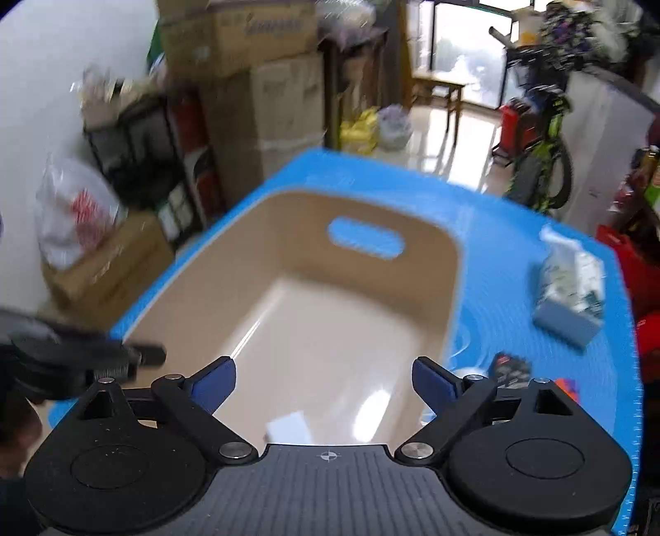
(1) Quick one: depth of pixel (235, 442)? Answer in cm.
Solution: approx. 6.0 cm
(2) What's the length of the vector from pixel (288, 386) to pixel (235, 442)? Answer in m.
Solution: approx. 0.239 m
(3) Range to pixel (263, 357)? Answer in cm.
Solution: approx. 31.1 cm
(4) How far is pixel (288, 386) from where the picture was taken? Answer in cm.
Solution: approx. 29.0 cm
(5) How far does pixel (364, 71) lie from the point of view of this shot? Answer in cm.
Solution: approx. 137.7 cm
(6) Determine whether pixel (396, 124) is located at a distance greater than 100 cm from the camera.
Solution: yes
